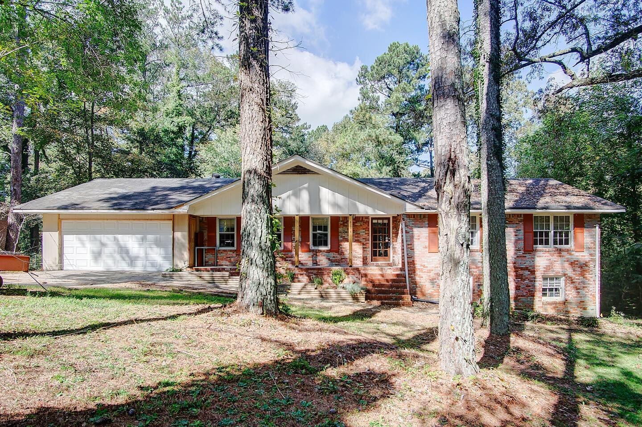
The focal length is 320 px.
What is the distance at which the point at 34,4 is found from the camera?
432 inches

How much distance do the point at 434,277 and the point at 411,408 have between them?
1022 cm

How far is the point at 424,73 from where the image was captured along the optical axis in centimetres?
2353

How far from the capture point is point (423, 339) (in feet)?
23.8

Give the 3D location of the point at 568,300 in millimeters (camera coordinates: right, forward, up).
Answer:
(10073, 13156, -3554)

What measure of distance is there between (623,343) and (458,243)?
8.85m

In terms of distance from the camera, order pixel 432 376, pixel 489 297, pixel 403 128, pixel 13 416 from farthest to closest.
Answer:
pixel 403 128
pixel 489 297
pixel 432 376
pixel 13 416

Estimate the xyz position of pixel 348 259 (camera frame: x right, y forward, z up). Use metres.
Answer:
(1.13, 13.10, -1.88)

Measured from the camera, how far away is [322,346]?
16.0 feet

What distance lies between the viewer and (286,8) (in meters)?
7.23

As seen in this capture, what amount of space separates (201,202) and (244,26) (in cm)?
837

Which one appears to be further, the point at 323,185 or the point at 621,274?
the point at 621,274

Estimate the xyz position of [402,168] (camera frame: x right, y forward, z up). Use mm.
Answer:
(6222, 24734, 3477)

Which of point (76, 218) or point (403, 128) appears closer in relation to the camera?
point (76, 218)

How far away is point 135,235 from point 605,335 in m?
17.3

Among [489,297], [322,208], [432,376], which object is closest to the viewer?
[432,376]

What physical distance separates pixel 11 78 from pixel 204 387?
14369 mm

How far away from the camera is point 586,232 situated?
13.3m

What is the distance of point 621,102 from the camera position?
16.3 metres

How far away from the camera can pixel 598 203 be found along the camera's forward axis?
43.3ft

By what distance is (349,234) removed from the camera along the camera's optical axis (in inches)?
515

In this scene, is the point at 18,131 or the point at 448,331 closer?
the point at 448,331

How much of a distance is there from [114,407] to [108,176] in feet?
71.5
